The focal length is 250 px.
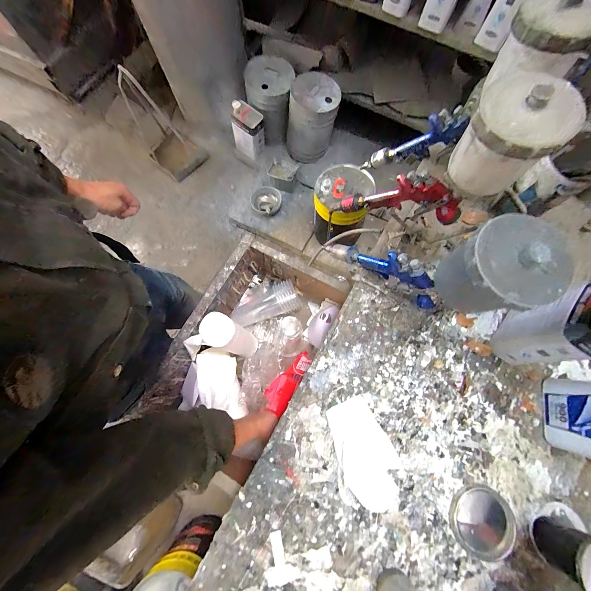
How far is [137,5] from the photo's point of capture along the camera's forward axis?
109.2cm

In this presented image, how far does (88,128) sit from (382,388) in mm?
2431

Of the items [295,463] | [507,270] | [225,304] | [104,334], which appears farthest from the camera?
[225,304]

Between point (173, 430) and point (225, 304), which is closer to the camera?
point (173, 430)

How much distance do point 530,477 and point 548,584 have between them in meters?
0.138

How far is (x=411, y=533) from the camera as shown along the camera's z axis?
39.2cm

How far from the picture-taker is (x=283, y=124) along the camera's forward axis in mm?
1502

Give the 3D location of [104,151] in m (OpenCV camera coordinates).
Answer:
(-1.360, -1.028, 1.802)

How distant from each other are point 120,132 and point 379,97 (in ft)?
5.673

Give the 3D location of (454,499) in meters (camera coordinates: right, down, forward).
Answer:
(0.254, 0.326, 0.403)

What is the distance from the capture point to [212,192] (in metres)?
1.625

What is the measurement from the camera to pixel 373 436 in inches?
16.81

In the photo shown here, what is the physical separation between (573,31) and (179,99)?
1.769 metres

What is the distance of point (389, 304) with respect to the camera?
505 mm

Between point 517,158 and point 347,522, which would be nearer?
point 517,158

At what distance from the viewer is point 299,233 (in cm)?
149.2

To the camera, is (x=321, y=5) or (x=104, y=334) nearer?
(x=104, y=334)

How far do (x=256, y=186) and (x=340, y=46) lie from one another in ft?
2.771

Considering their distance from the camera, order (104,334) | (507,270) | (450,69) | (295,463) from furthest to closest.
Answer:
(450,69) > (295,463) > (104,334) > (507,270)

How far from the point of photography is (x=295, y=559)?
38.7cm

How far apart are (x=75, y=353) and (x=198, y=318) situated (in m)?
0.322

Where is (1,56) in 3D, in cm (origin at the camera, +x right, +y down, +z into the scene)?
(-175.3, -142.3, 150.7)

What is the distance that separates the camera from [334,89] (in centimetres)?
137.3
